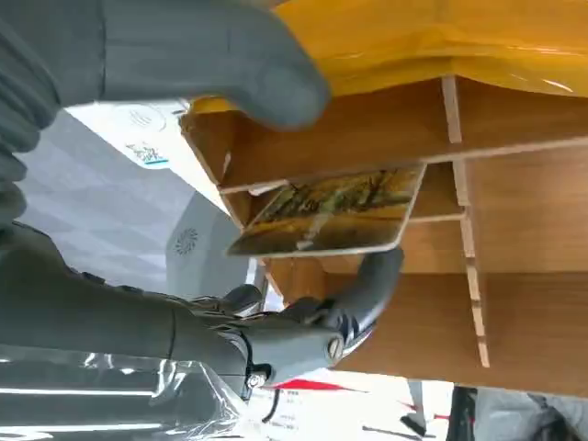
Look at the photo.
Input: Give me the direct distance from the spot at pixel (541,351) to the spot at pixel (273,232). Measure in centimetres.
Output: 15.8 centimeters
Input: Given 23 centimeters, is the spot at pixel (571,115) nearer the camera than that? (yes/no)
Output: yes
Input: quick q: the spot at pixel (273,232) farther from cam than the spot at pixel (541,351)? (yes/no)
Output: no
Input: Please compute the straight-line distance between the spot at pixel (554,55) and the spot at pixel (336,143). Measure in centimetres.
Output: 7.4 centimeters
